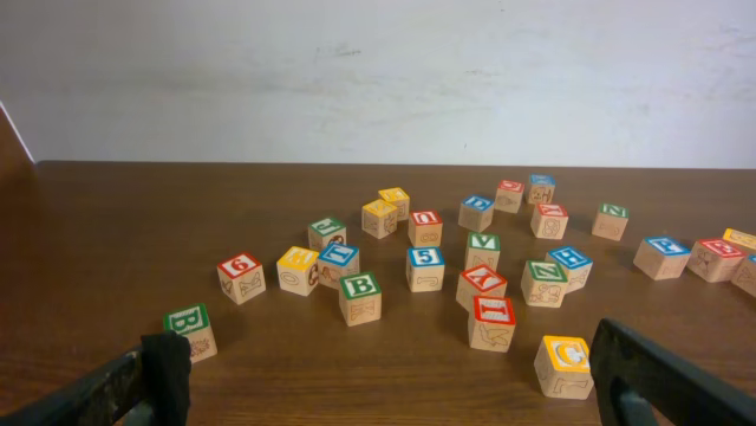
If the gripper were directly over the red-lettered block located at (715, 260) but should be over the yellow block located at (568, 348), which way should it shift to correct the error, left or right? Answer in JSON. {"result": "left"}
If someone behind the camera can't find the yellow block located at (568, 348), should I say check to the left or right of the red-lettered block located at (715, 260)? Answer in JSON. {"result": "left"}
